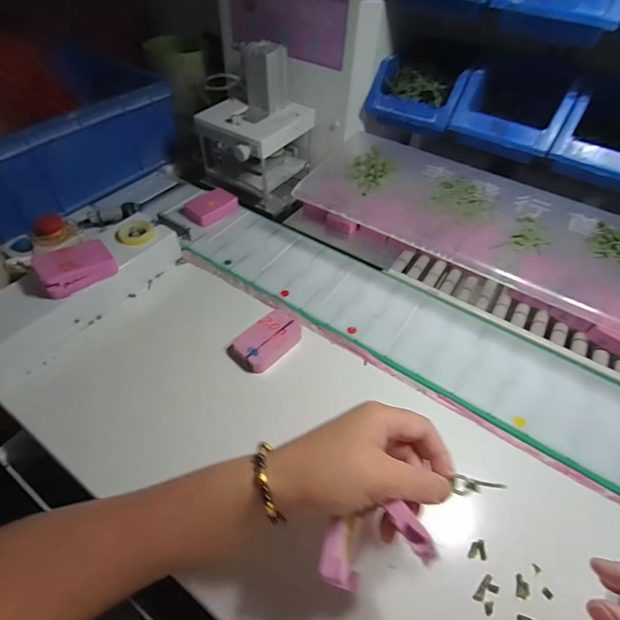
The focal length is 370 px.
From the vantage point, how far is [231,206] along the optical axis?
55.0 centimetres

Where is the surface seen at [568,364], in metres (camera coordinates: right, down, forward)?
(0.286, 0.060, 0.412)

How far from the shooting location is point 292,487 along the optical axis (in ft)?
0.718

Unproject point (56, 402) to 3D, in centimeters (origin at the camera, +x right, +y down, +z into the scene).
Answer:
(-26.9, 9.8, 39.5)

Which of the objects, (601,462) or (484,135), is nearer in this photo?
(601,462)

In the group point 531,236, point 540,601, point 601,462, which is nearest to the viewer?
point 540,601

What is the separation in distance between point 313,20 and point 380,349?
43.6 cm

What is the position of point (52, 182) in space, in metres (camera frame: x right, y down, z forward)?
(-0.348, -0.172, 0.503)

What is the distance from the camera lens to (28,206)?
486 mm

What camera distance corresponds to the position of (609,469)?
13.40 inches

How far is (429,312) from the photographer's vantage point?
442 mm

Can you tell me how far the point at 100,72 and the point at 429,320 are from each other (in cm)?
70.1

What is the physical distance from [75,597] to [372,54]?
2.053 feet

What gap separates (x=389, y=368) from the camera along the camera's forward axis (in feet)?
1.331

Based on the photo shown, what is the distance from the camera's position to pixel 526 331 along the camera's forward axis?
452 millimetres

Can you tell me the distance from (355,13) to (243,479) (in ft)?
1.772

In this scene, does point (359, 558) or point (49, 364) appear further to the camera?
point (49, 364)

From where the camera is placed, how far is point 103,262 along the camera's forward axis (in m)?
0.401

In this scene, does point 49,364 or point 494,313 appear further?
point 494,313

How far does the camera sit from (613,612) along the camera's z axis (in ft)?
0.651

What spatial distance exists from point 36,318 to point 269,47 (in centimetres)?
44.5

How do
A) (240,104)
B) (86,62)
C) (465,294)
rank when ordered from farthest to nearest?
1. (86,62)
2. (240,104)
3. (465,294)

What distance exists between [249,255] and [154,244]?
0.118m
